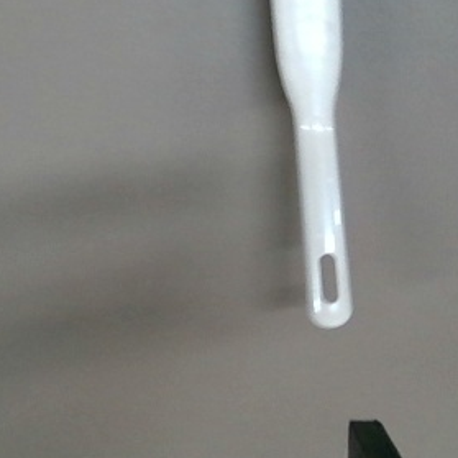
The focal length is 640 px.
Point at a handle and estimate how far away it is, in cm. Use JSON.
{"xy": [329, 294], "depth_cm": 39.5}
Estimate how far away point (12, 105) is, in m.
0.422
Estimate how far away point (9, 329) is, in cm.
45.7
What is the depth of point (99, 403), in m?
0.470
